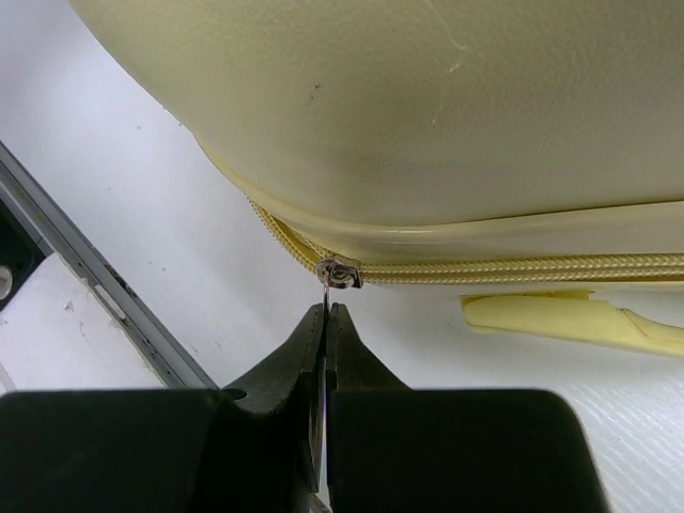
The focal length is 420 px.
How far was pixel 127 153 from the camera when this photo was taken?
32.7 cm

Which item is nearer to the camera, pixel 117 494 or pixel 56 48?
pixel 117 494

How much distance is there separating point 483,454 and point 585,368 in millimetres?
204

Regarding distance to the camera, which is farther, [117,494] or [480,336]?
[480,336]

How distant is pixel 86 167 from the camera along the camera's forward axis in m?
0.34

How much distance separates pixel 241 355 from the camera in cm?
26.0

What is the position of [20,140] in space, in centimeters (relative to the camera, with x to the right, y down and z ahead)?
(-28.6, -10.5, 37.0)

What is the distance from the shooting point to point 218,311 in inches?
10.72

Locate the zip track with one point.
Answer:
(513, 267)

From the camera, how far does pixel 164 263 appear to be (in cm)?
29.4

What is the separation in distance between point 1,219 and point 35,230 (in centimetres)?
3.3

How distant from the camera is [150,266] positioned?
11.69 inches

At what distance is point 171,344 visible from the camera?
0.28 metres

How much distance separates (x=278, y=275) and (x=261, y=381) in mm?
184

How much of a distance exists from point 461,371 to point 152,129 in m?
0.28

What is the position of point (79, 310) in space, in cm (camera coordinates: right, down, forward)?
(-19.3, 3.7, 30.6)

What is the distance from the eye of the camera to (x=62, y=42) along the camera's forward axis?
38.0 cm

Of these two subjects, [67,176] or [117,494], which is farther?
[67,176]
